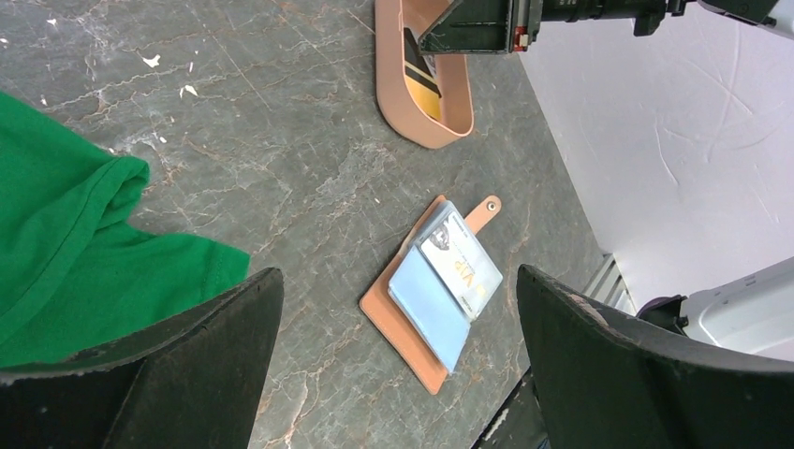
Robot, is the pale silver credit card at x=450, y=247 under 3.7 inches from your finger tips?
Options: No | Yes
No
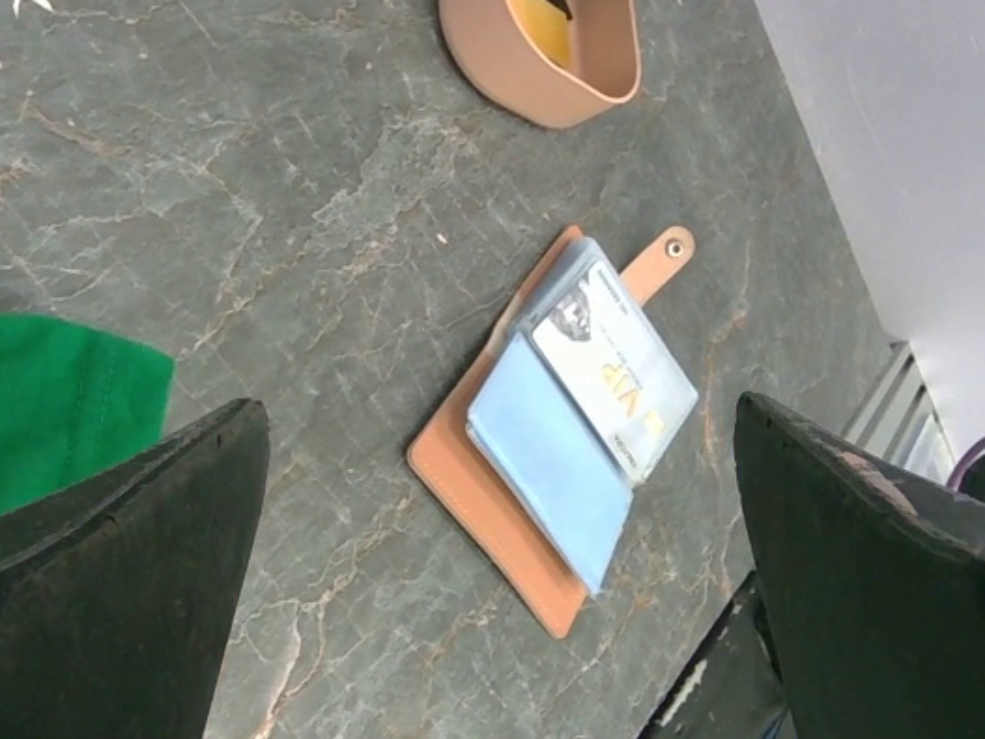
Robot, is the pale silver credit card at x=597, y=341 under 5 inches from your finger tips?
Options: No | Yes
No
